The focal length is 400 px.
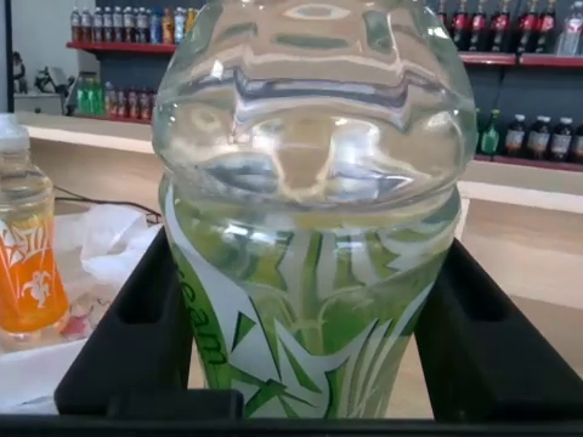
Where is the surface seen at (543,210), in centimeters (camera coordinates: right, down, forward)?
(31.0, -1.0, 50.4)

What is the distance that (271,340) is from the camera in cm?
8.2

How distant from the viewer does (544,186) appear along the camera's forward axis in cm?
45.5

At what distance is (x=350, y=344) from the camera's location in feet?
0.273

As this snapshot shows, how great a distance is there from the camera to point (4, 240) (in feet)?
1.166

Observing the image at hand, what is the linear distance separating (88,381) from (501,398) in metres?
0.068

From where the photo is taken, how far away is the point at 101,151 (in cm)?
71.5

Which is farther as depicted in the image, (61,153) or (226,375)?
(61,153)

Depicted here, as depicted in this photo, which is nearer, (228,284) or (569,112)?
(228,284)

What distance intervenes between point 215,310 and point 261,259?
0.71 inches

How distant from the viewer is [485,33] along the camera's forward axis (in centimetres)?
157.7

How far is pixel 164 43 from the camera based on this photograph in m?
2.024

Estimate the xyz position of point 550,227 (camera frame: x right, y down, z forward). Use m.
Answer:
(0.322, 0.011, 0.508)

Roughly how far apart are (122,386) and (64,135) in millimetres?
666

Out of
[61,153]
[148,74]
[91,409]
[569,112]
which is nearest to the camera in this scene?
[91,409]

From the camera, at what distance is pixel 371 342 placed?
0.280 feet

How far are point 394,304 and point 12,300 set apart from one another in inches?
16.78

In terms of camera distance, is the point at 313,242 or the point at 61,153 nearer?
the point at 313,242

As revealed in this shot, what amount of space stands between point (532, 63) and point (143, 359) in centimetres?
189.7

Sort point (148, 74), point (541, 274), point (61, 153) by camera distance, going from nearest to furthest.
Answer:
point (541, 274)
point (61, 153)
point (148, 74)

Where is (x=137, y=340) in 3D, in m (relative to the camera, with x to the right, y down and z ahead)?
(-0.029, 0.023, 0.074)

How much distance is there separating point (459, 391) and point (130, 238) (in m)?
0.399

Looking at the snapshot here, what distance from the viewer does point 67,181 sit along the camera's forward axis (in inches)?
30.46
